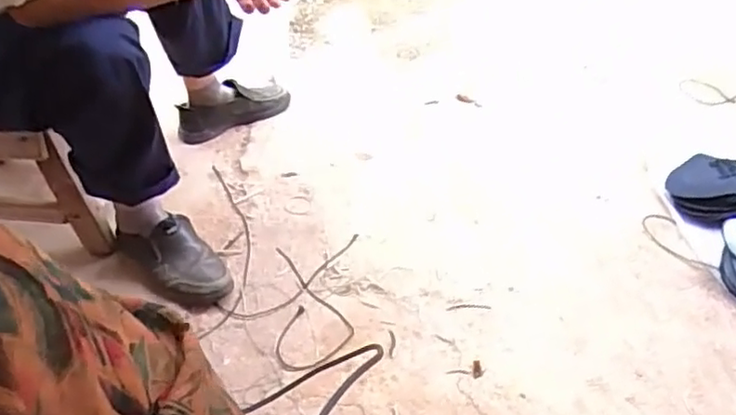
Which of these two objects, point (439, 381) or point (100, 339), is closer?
point (100, 339)

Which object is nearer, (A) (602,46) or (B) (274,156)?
(B) (274,156)

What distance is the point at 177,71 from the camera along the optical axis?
141.8cm

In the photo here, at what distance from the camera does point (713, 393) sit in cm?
95.5

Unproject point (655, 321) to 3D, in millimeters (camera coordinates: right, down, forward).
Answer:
(491, 194, 1075)

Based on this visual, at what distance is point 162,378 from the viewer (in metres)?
0.284

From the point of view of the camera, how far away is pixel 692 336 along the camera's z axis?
1.043m

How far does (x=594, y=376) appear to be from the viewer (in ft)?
3.194

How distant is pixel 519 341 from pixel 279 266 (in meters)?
0.433

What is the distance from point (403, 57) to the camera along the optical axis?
5.694 feet

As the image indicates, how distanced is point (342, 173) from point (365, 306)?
372 mm

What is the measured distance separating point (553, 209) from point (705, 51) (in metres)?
0.759

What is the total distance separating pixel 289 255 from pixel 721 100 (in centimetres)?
108.4

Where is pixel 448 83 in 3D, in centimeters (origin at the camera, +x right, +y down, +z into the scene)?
(19.7, -30.2, 157.1)

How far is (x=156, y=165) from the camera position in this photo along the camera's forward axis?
979 mm

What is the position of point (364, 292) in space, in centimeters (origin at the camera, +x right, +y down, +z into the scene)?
(-0.5, 14.5, 110.5)

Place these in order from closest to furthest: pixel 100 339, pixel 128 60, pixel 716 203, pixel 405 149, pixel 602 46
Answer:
pixel 100 339
pixel 128 60
pixel 716 203
pixel 405 149
pixel 602 46

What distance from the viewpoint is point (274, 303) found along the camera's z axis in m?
1.093

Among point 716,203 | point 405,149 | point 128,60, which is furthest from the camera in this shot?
point 405,149

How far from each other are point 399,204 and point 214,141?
0.479 m

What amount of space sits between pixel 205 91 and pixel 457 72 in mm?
610

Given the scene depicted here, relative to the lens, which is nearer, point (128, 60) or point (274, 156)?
point (128, 60)

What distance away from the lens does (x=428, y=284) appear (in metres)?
1.122
